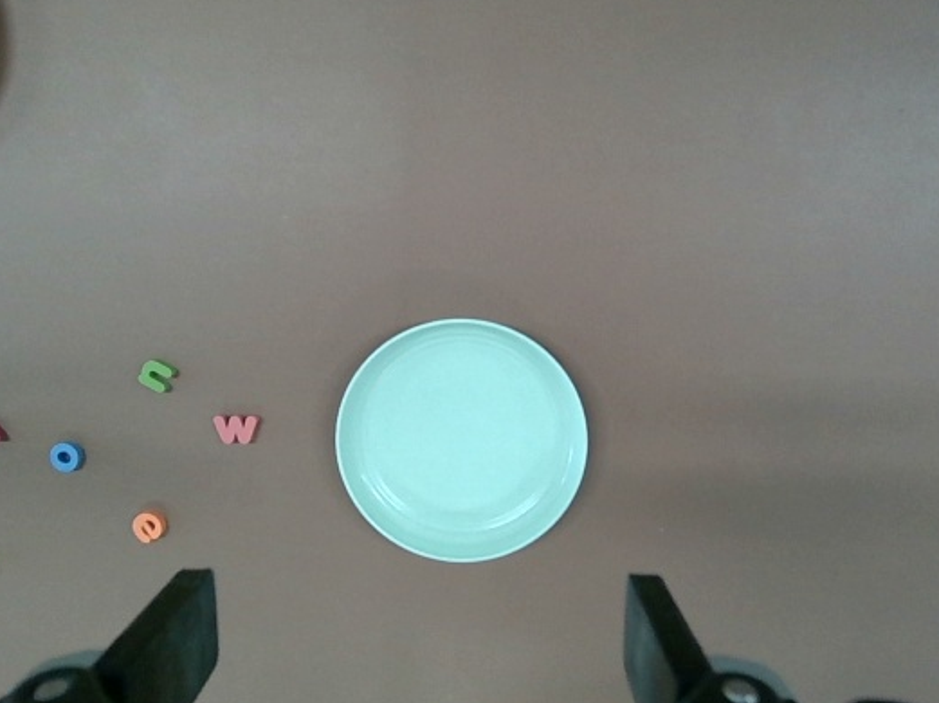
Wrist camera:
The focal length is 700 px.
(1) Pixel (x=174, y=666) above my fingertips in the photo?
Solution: no
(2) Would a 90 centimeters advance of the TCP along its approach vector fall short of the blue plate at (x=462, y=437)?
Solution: no
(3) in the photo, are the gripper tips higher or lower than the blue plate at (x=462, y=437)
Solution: lower
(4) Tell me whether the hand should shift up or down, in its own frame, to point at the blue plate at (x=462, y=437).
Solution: down
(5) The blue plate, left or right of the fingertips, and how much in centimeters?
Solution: 0.6 centimeters right
